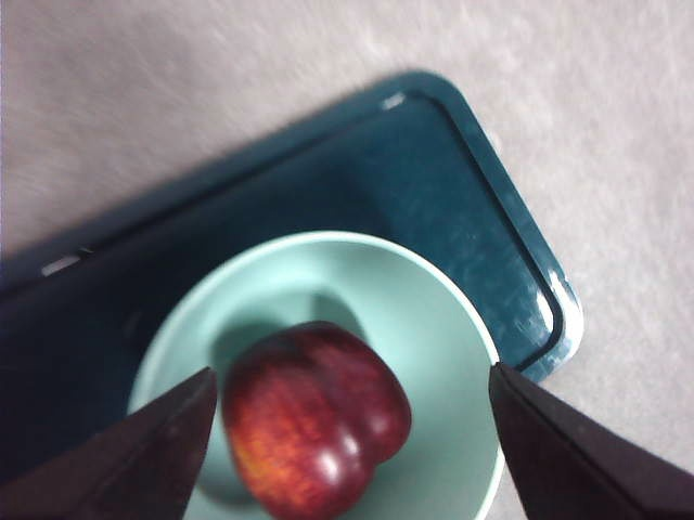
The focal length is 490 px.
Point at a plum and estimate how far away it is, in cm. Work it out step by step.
Position in the image: (316, 417)
Endpoints: (243, 480), (378, 356)
Apparent size = √((378 − 243)² + (480 − 356)²) = 183 px
Real size ≈ 6.1 cm
Depth = focal length × real size / apparent size = 490 × 6.1 / 183 = 16.3 cm
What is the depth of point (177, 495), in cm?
10.2
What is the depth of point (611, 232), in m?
0.27
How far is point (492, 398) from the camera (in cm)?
12.1
